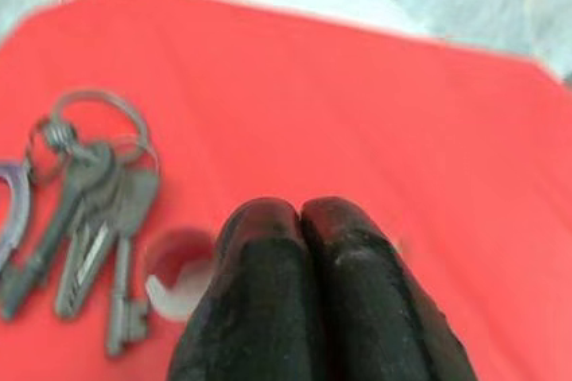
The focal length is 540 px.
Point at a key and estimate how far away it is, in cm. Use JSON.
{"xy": [82, 175], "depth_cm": 19.2}
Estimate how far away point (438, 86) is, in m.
0.216
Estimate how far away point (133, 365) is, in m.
0.161
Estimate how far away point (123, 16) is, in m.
0.252
